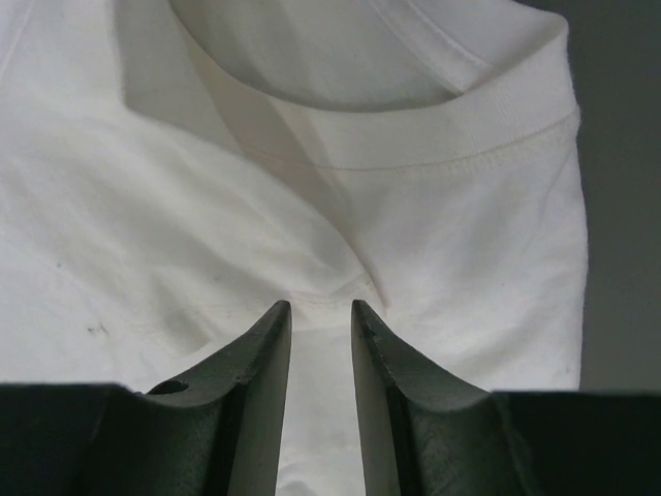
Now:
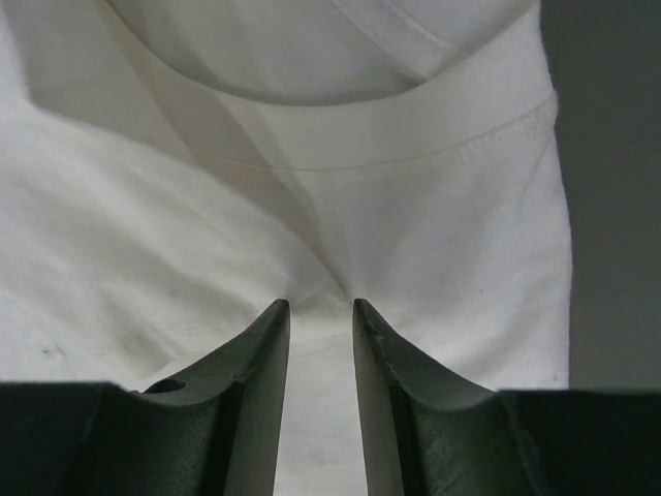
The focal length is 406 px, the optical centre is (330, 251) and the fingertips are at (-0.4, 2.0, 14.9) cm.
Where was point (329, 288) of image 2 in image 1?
[361, 278]
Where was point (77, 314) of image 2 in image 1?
[129, 295]
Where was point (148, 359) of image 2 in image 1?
[189, 338]
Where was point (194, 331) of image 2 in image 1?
[233, 314]
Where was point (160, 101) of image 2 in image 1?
[217, 104]
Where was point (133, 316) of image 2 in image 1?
[178, 299]
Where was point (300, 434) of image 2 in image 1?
[322, 415]
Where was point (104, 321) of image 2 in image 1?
[153, 302]
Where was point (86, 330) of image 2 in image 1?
[135, 309]
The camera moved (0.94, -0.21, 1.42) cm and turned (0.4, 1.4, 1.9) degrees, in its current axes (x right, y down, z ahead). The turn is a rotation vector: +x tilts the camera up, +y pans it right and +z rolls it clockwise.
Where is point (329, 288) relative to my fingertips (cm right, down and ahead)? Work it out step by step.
In image 1: (361, 278)
Lens distortion: small
Without the rotation = (361, 278) rotated by (-0.4, -1.4, -1.9) degrees = (352, 280)
Shift in x = 352 − 329 = 23 px
Pixels from centre = 352 − 330 = 22 px
Depth = (focal length × move right − pixels from centre × move ahead) / shift = (406 × 0.94 − 22 × 1.42) / 23 = (381.64 − 31.24) / 23 = 350.4 / 23 = 15.2 cm
Right of the camera = (x − centre x) × depth / focal length = (329 − 330) × 15.2 / 406 = 0.0 cm
Down from the camera = (y − centre y) × depth / focal length = (288 − 251) × 15.2 / 406 = 1.4 cm
Offset = (right, down, depth) − fingertips = (0.0, 1.4, 15.2) − (-0.4, 2.0, 14.9) = (0.4, -0.6, 0.3) cm
Between the fingers? maybe
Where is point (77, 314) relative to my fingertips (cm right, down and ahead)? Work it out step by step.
In image 1: (129, 295)
Lens distortion: small
Without the rotation = (129, 295) rotated by (-0.4, -1.4, -1.9) degrees = (118, 305)
Shift in x = 118 − 77 = 41 px
Pixels from centre = 118 − 330 = -212 px
Depth = (focal length × move right − pixels from centre × move ahead) / shift = (406 × 0.94 − (-212) × 1.42) / 41 = (381.64 − (-301.04)) / 41 = 682.68 / 41 = 16.7 cm
Right of the camera = (x − centre x) × depth / focal length = (77 − 330) × 16.7 / 406 = -10.4 cm
Down from the camera = (y − centre y) × depth / focal length = (314 − 251) × 16.7 / 406 = 2.6 cm
Offset = (right, down, depth) − fingertips = (-10.4, 2.6, 16.7) − (-0.4, 2.0, 14.9) = (-10.0, 0.6, 1.8) cm
Between the fingers? no
